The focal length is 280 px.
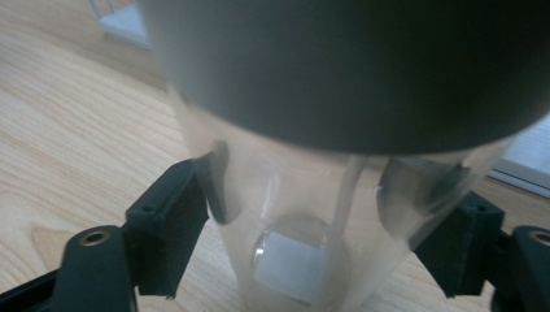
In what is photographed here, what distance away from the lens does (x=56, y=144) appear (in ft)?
0.627

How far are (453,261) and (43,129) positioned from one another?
0.252 m

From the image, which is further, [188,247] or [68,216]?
[68,216]

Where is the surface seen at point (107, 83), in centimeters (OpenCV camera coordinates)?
(-13.9, -5.9, 23.2)

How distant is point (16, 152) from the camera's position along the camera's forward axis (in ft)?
0.616

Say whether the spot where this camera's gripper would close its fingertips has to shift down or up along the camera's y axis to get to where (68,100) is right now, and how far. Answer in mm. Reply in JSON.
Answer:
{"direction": "up", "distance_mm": 50}

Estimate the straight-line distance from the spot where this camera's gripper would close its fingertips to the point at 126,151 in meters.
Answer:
0.130

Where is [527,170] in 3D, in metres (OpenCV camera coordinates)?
(0.137, 0.008, 0.151)

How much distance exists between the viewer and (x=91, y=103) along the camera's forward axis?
0.713 ft

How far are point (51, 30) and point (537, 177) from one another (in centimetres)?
42.4

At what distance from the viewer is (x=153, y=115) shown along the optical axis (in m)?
0.207

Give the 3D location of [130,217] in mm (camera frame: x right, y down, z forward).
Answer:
(-33, 14, 65)

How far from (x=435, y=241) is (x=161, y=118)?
0.185 meters

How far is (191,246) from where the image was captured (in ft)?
0.269

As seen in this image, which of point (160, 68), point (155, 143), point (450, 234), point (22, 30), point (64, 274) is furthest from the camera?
point (22, 30)

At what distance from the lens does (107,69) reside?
0.244 metres

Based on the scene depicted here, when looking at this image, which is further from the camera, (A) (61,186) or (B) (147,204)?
(A) (61,186)

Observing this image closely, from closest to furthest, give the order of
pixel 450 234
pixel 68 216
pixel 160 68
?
pixel 450 234 < pixel 68 216 < pixel 160 68

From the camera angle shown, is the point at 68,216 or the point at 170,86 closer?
the point at 68,216

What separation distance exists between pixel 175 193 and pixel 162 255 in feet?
0.052

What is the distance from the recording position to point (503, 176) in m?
0.159

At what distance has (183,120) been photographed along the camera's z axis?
0.184 m

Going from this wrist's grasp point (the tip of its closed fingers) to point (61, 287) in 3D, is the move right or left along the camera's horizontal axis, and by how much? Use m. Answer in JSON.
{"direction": "left", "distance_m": 0.046}

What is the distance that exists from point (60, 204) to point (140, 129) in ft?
0.217

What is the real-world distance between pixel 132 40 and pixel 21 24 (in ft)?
0.484

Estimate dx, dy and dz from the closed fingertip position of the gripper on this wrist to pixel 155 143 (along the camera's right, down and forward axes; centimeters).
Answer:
(-8.9, -1.5, 7.7)

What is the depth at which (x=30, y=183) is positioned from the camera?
172 millimetres
